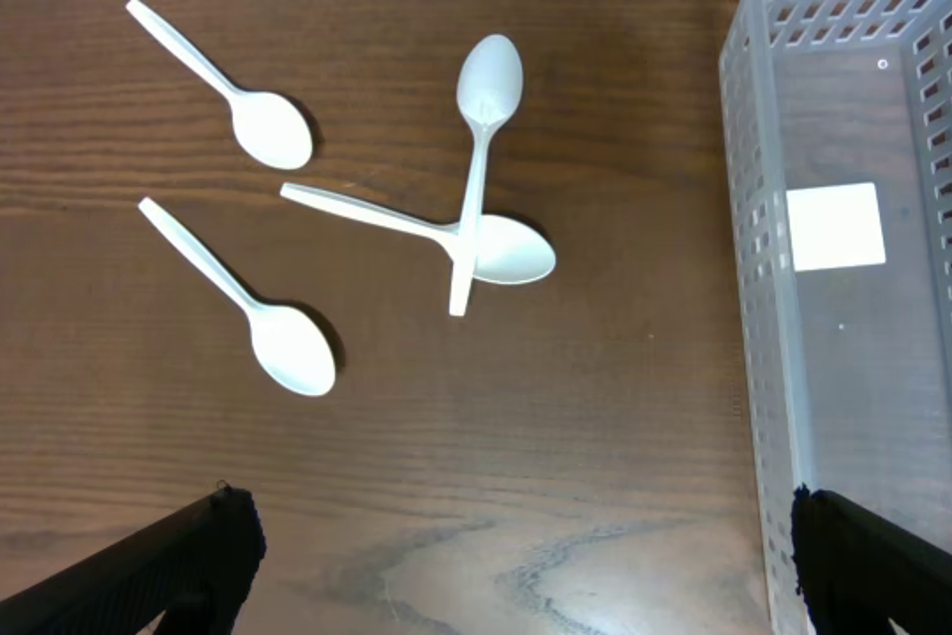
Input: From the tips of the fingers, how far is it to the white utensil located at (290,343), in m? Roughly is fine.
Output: 0.26 meters
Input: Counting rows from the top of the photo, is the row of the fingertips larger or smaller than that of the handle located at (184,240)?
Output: larger
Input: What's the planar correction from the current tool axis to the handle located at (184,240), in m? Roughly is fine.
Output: left by 0.20 meters, down by 0.04 meters
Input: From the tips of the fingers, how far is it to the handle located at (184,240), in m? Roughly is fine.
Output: 0.32 meters
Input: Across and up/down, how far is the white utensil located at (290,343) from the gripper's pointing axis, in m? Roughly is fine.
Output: left by 0.13 meters, down by 0.08 meters
